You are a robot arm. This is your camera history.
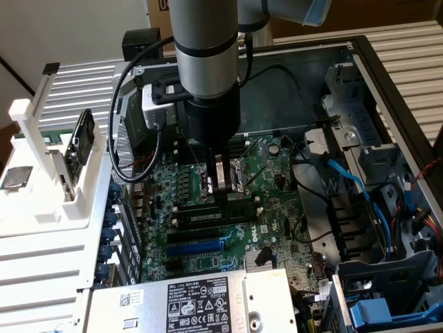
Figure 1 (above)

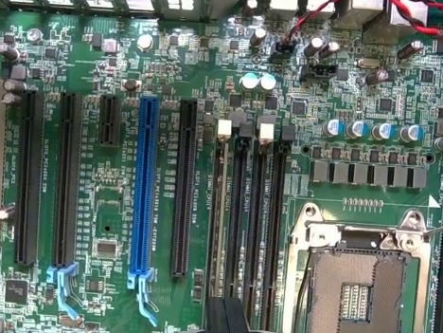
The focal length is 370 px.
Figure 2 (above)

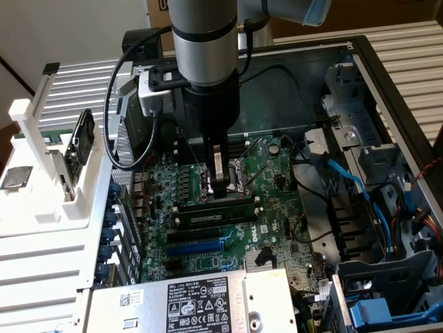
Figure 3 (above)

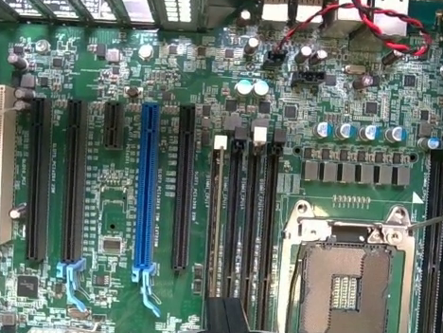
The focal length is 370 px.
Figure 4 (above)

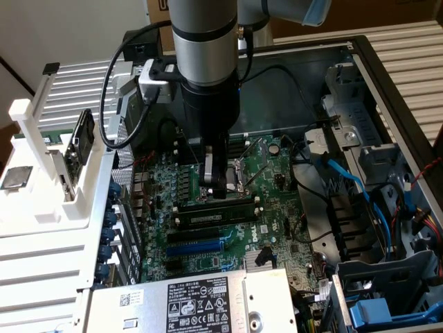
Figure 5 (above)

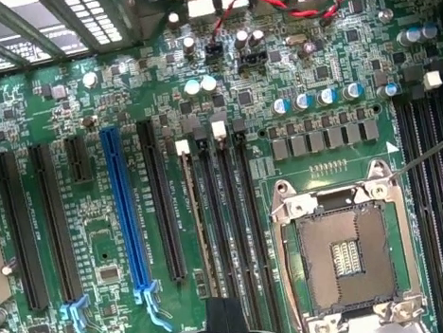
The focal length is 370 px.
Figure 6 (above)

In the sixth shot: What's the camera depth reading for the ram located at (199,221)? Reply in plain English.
Maybe 21.0 cm.
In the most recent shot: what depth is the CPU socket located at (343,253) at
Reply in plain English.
Approximately 22.0 cm.
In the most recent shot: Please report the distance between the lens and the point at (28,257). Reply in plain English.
It's roughly 20.2 cm from the lens.
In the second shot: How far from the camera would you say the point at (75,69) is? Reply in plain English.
The camera is 19.4 cm from the point at (75,69).
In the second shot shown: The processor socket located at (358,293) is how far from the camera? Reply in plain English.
The processor socket located at (358,293) sits about 20.5 cm away.
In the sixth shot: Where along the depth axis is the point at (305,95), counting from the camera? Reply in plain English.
About 20.8 cm from the camera.
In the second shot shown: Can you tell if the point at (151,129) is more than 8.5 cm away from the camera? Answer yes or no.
yes
